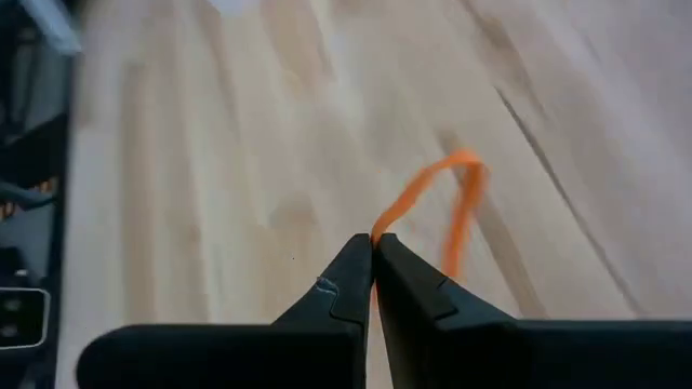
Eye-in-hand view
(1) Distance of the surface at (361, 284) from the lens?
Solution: 0.072 m.
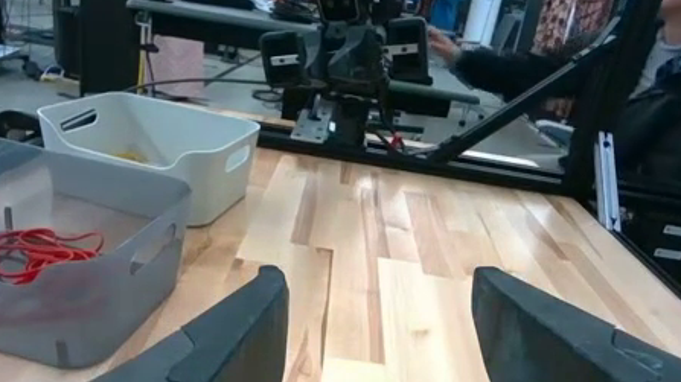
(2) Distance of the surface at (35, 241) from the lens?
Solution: 0.398 m.
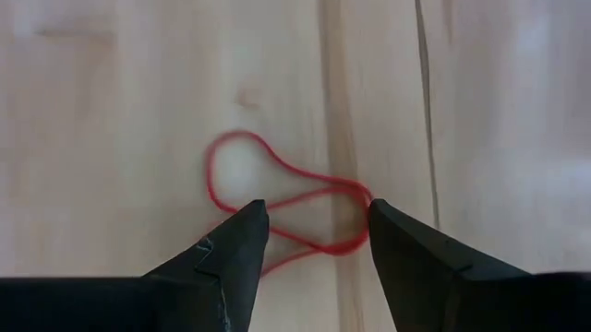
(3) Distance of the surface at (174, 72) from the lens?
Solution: 0.130 m.
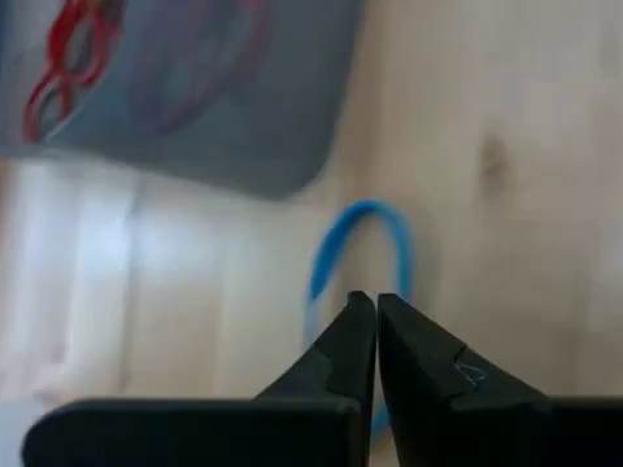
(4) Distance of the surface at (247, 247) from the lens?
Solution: 0.152 m.
